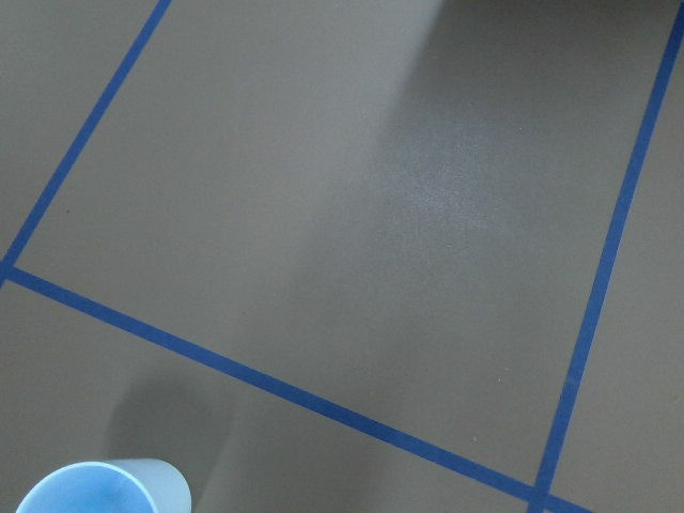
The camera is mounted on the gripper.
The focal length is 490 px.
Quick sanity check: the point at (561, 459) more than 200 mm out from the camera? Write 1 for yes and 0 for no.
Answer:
1
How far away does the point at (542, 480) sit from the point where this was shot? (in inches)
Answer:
12.6 in
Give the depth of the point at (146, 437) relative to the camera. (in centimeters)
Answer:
32.6 cm
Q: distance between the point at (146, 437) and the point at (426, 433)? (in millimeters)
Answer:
185 mm
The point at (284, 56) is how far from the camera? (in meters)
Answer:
0.394 m
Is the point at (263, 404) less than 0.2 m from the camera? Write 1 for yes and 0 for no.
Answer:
0
